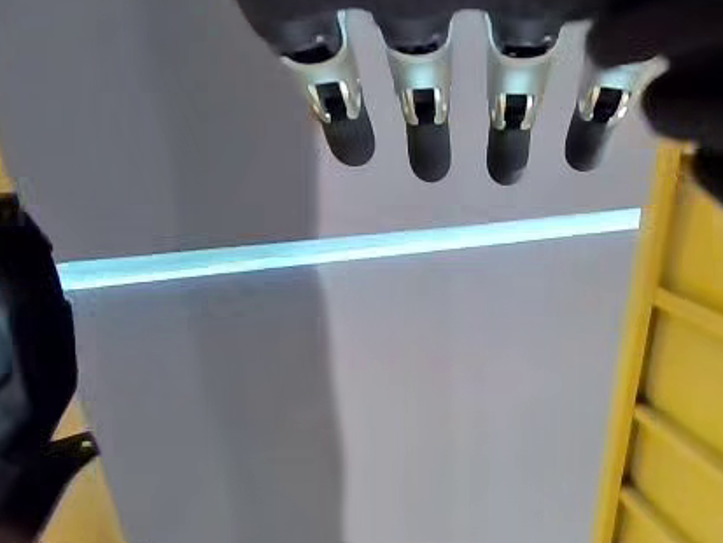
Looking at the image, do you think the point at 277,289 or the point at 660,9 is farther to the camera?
the point at 277,289

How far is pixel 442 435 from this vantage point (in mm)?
982

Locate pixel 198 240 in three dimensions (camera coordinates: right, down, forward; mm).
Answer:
(-209, -37, 768)

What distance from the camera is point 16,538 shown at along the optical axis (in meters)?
0.20

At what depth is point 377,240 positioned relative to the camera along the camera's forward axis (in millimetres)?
833

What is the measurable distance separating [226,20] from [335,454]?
65.4cm

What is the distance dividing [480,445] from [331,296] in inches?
17.43

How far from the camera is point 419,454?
38.61 inches

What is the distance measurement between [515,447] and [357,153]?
3.201 feet

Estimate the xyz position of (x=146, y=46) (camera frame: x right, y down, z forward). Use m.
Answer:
(-0.238, -0.252, 0.695)

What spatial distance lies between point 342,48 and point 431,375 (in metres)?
0.86

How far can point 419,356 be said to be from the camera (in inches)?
36.06

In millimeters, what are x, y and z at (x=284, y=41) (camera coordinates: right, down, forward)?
(-12, -37, 96)

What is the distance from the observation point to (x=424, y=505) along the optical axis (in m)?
1.02

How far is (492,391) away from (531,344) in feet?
0.38

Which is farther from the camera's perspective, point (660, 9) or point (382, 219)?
point (382, 219)

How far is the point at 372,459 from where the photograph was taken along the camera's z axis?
95.4 cm

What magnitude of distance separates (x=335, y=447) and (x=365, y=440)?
52mm

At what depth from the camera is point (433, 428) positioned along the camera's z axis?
0.97 meters

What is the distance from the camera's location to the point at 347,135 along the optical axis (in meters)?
0.19
